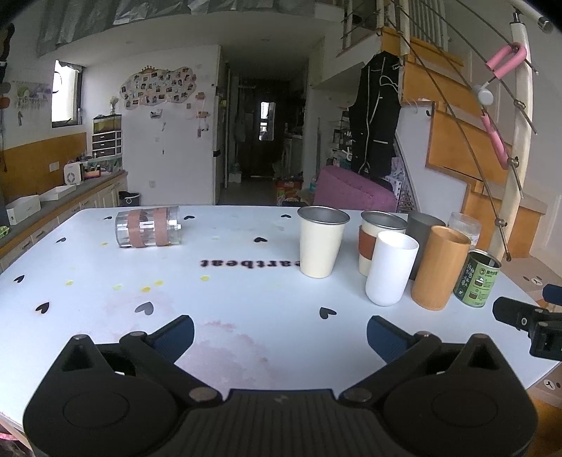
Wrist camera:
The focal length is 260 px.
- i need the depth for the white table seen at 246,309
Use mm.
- 349 mm
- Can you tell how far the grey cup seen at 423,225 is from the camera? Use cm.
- 38.9 cm
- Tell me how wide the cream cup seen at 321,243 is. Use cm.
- 6.6 cm
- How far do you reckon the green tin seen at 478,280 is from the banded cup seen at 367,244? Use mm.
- 212 mm
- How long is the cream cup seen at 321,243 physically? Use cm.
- 12.0 cm
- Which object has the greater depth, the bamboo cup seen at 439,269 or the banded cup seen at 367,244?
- The banded cup
